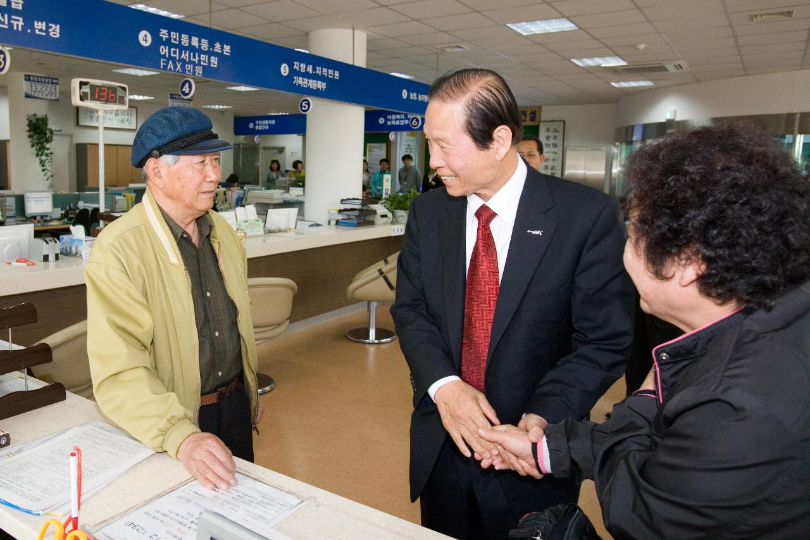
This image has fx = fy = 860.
Which lies at the greater depth: the black handbag or the elderly man in blue cap at (175, 308)?
Answer:
elderly man in blue cap
From the camera, how far is the spot at pixel (698, 396) (metres)? Digits only.
Answer:
1.37
Tell me how far into the scene the dark trousers at (231, 422) sits, measured from the camera. Report lengths in metres. Digits only.
Answer:
2.35
Which object lies further away from the lens, the man in black suit at (501, 312) or the spot at pixel (233, 392)?
Answer:
spot at pixel (233, 392)
